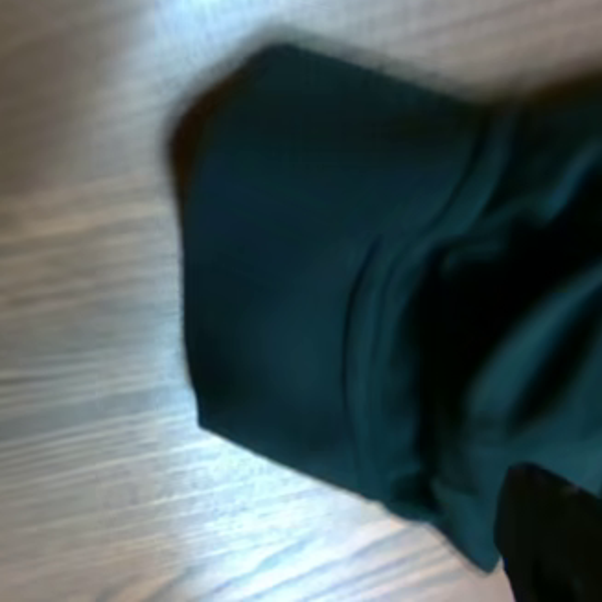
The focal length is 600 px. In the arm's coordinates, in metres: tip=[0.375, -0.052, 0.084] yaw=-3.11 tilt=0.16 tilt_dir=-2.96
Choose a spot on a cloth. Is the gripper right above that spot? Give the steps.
Cloth: pixel (494, 278)
Spot straight below the gripper: (163, 254)
Gap right in the image: about 0.097 m
Gap up in the image: about -0.004 m
Image right, in the arm's axes = (cos(yaw), sin(yaw)) = (cos(-3.11), sin(-3.11)) = (-1.000, -0.032)
Image up, in the arm's axes = (-sin(yaw), cos(yaw)) = (0.032, -1.000)
Move = gap right * image right + gap up * image up = 0.097 * (-1.000, -0.032) + (-0.004) * (0.032, -1.000) = (-0.097, 0.001) m
Target = tip + move = (0.375, -0.052) + (-0.097, 0.001) = (0.278, -0.051) m
Distance to move = sqrt((-0.097)^2 + 0.001^2) = 0.097 m
Lined up (within 0.02 m)? 0.097 >= 0.02, so no
